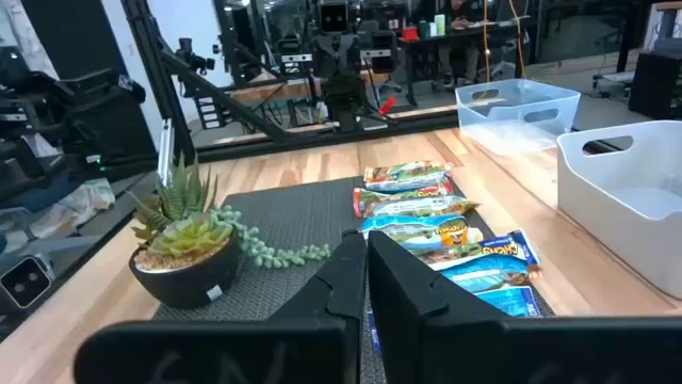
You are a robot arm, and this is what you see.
Q1. Given the gripper's current pointing direction, how far ahead of the fingertips is the white bin near column 619, row 186?
A) 14.2 cm B) 6.9 cm C) 29.2 cm
A1. C)

Q2. Which side would I find the white bin near column 619, row 186 on relative to my fingers, left or right?
A) right B) left
A2. A)

